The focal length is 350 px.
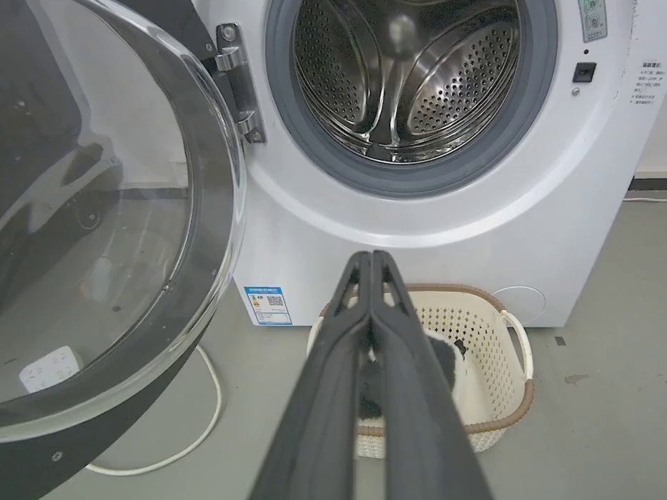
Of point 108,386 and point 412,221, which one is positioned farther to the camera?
point 412,221

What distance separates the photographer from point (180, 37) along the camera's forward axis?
33.6 cm

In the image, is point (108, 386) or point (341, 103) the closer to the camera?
point (108, 386)

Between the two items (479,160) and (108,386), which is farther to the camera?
(479,160)

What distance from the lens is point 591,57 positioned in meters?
0.345

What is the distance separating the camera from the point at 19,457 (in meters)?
0.293

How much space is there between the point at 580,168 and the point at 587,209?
70 mm

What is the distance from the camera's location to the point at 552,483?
1.495ft

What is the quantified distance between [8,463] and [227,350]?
44.3 cm

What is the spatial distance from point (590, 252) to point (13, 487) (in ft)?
2.294

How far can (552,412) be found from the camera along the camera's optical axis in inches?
20.83

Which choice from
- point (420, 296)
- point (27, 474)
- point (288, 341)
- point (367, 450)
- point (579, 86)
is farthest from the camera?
point (288, 341)

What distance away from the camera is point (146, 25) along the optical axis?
0.241 m

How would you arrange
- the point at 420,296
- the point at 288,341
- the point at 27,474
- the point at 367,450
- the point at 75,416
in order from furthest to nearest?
the point at 288,341 > the point at 420,296 > the point at 367,450 > the point at 27,474 > the point at 75,416

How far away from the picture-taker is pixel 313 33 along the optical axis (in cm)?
43.3

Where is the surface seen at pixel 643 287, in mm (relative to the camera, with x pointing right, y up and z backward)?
(682, -85, -679)

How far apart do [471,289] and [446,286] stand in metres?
0.041

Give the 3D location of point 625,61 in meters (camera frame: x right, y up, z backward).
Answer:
(0.323, 0.211, -0.334)

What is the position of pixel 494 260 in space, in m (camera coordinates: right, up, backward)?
(0.253, -0.017, -0.524)

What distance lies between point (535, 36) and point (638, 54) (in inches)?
4.39

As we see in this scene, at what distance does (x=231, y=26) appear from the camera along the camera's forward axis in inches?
15.60

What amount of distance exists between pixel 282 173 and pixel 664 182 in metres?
1.132

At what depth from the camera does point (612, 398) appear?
0.524 metres
